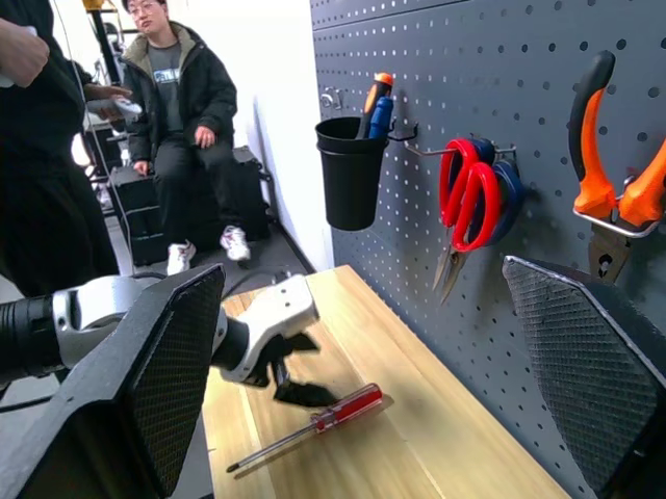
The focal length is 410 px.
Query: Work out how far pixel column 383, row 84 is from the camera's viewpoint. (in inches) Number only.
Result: 17.3
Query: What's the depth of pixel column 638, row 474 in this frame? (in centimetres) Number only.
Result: 6.3
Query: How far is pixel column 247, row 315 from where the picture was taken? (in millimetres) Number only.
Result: 403
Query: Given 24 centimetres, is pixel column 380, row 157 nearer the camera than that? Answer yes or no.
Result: no
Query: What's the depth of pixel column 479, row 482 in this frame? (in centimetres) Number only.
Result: 37.5
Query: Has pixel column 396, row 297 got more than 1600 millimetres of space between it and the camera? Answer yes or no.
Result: no
